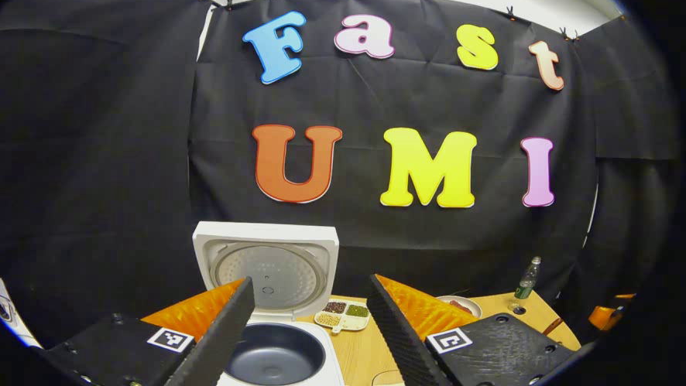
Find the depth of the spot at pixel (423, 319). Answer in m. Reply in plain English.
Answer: Along the camera's viewing axis, the spot at pixel (423, 319) is 0.094 m out.
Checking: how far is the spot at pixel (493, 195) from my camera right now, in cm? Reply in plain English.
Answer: The spot at pixel (493, 195) sits 75.5 cm from the camera.
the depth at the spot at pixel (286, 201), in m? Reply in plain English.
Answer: The camera is separated from the spot at pixel (286, 201) by 0.811 m.
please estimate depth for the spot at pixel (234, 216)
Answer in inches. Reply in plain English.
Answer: In camera coordinates, the spot at pixel (234, 216) has a depth of 31.6 in.
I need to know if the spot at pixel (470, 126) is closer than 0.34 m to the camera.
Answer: Nope.
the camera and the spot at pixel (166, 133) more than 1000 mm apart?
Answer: Nope.
